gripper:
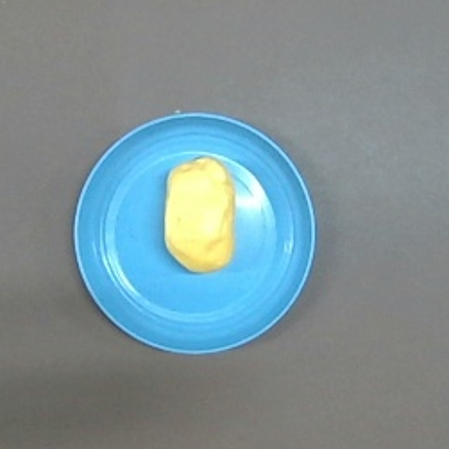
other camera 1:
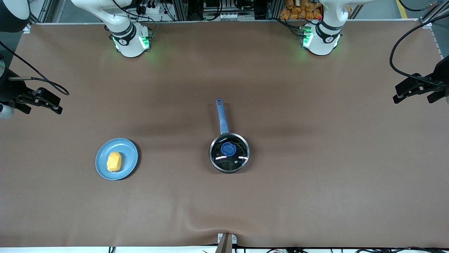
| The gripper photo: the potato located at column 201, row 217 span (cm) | 9.2 |
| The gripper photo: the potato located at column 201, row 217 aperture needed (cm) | 5.5 |
